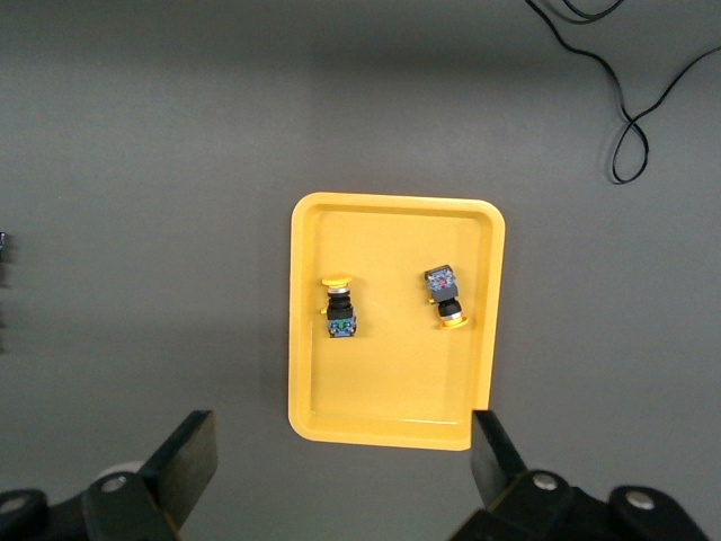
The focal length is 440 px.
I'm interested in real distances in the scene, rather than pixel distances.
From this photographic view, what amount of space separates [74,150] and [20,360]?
318mm

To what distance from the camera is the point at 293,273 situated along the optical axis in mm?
556

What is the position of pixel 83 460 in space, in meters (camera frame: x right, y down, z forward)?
(-0.422, 0.284, 0.650)

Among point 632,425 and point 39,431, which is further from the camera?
point 39,431

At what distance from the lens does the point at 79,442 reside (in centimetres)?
64.6

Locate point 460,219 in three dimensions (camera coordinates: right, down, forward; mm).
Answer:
(124, -68, 560)

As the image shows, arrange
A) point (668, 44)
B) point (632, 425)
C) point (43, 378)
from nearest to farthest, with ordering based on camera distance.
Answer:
point (668, 44) < point (632, 425) < point (43, 378)

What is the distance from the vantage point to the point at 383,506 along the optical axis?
631 millimetres

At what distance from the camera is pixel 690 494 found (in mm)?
599

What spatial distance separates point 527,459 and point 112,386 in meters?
0.604

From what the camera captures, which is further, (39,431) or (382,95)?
(39,431)

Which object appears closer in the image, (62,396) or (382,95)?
(382,95)

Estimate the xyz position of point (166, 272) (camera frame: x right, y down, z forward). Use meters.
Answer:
(-0.272, 0.000, 0.598)

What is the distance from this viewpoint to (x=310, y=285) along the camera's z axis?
579mm

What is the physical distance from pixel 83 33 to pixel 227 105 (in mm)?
206

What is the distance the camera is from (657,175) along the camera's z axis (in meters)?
0.537

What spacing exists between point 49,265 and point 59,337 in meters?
0.105

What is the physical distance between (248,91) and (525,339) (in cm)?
48.5

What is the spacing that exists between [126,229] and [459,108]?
1.539 feet

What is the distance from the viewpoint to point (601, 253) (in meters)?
0.556

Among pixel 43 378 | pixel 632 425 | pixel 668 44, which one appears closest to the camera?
pixel 668 44

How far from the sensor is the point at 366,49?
0.537 metres

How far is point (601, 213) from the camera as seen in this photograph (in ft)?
1.799
